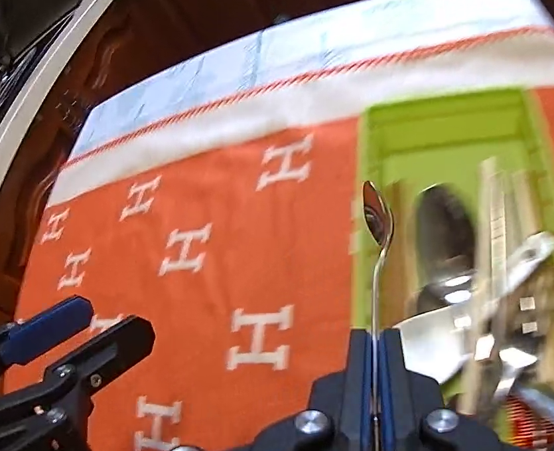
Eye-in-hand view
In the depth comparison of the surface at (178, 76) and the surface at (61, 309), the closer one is the surface at (61, 309).
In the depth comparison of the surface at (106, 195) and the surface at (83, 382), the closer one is the surface at (83, 382).
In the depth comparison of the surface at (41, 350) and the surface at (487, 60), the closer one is the surface at (41, 350).
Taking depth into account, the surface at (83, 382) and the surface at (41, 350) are 7.3 cm apart.
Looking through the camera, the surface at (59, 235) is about 47.6 cm away.
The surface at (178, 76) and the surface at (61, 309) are 42.4 cm apart.
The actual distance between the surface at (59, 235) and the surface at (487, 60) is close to 52.4 cm.
